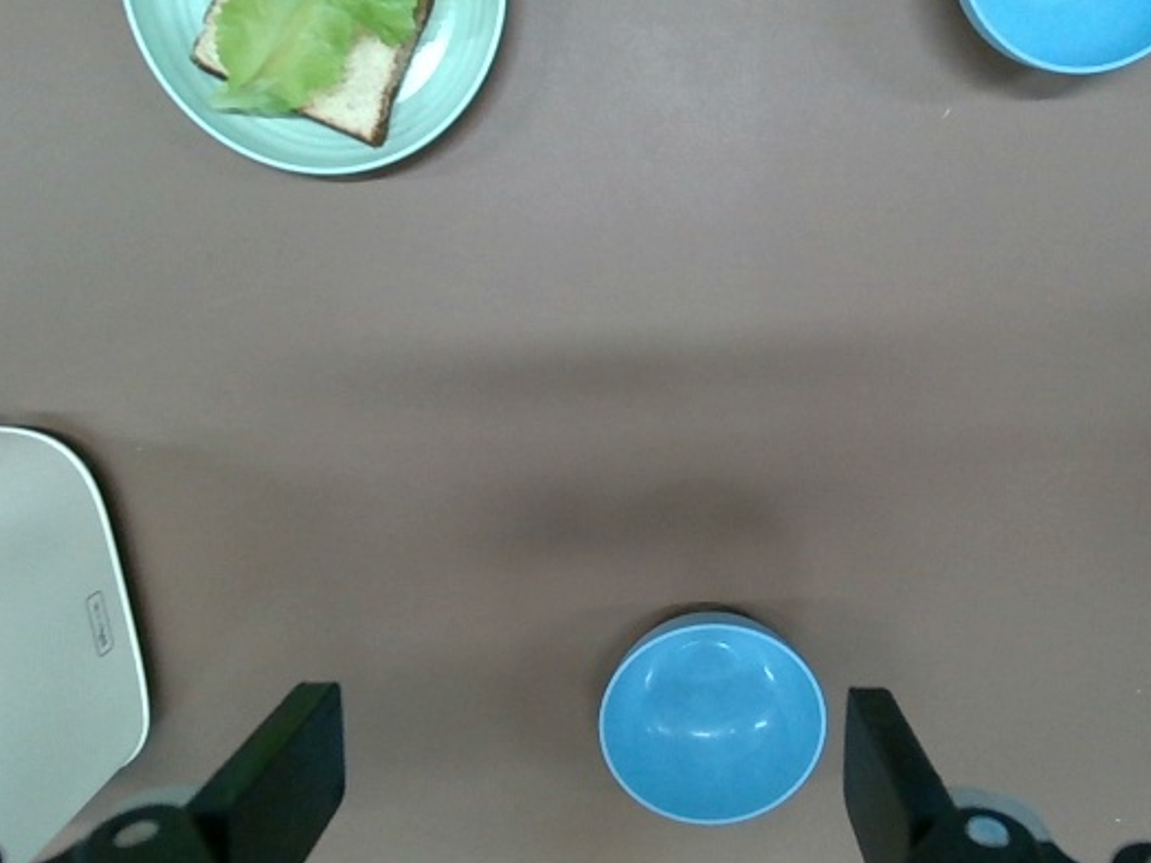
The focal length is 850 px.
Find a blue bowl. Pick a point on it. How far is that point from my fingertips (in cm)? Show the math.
Where the fingertips would meet: pixel (599, 704), depth ~ 16.4 cm
Blue bowl: pixel (712, 730), depth ~ 54.8 cm
Forward = object depth - fingertip depth = 54.8 - 16.4 = 38.4 cm
Right of the fingertips ~ 4.9 cm
Down from the fingertips ~ 16.2 cm
Distance = sqrt(forward**2 + right**2 + down**2) = sqrt(38.4**2 + 4.9**2 + 16.2**2) = 42.0 cm
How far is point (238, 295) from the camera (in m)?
0.497
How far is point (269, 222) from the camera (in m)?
0.488
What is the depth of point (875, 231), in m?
0.493
